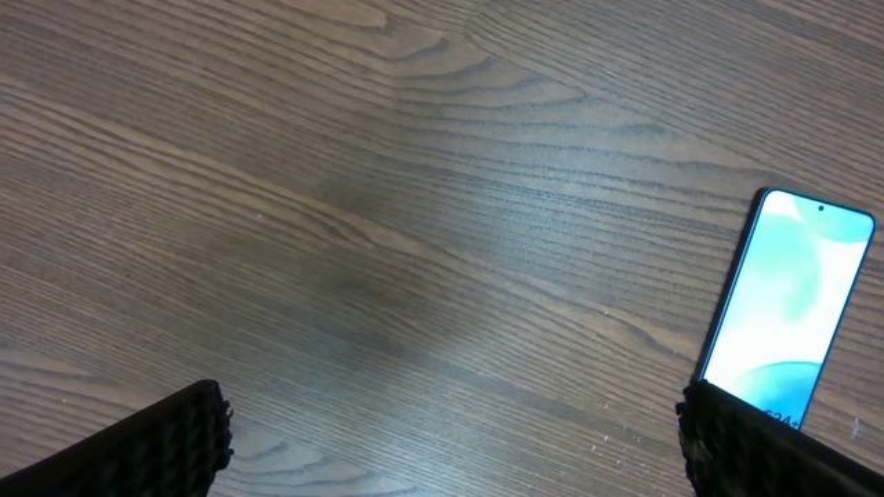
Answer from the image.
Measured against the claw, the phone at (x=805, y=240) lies right.
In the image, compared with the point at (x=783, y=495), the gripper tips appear higher.
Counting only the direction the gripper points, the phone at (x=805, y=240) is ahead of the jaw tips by 186 millimetres.
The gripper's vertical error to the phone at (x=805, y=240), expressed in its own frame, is 47 millimetres down.
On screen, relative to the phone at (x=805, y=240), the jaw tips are lower.
